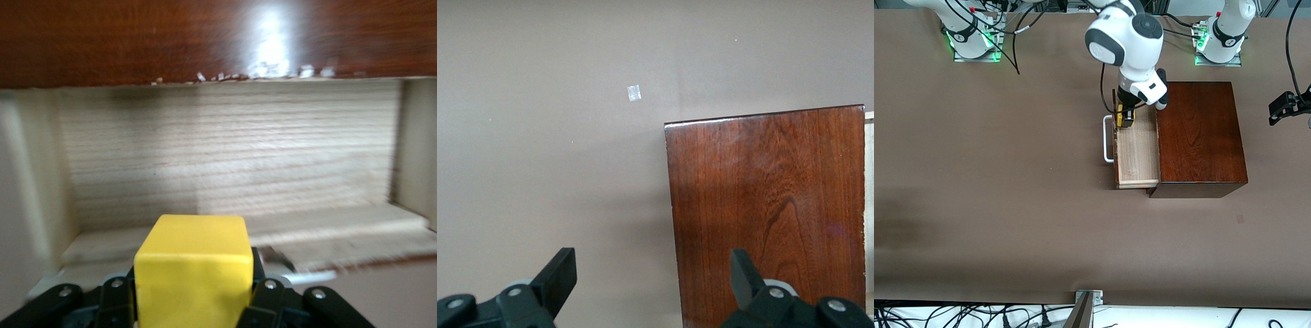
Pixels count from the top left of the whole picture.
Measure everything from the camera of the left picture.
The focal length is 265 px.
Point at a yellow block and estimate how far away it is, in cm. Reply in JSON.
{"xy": [192, 267], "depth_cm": 11.4}
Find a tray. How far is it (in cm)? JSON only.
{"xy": [232, 156], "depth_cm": 23.4}
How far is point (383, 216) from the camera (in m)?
0.24
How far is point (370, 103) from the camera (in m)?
0.24
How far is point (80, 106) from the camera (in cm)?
21.1
